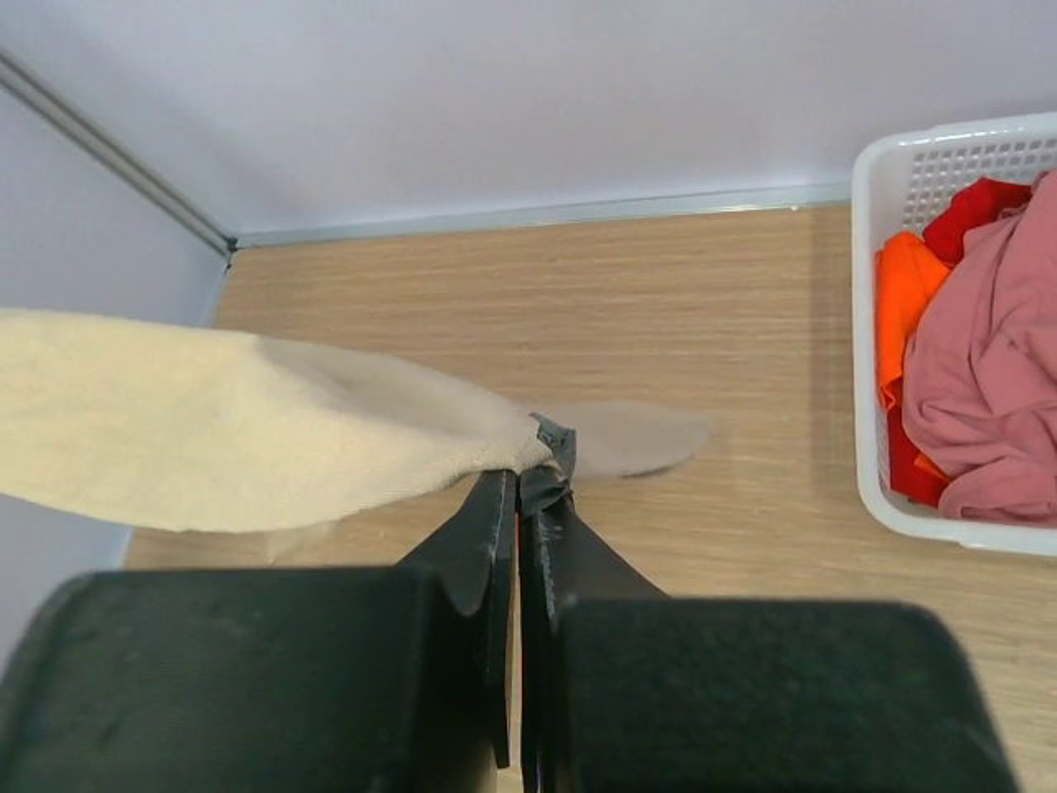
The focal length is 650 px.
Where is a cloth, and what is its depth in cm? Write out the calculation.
Position in the image: (152, 425)
Edge pixels: (259, 529), (281, 341)
Span in the image = sqrt((281 - 259)^2 + (529 - 341)^2) = 189 px
Real span ≈ 6.6 cm
Distance = focal length * real span / span in the image = 650 * 6.6 / 189 = 22.7 cm
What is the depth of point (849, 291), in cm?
62.1
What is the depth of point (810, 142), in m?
0.634
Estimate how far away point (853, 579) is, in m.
0.527
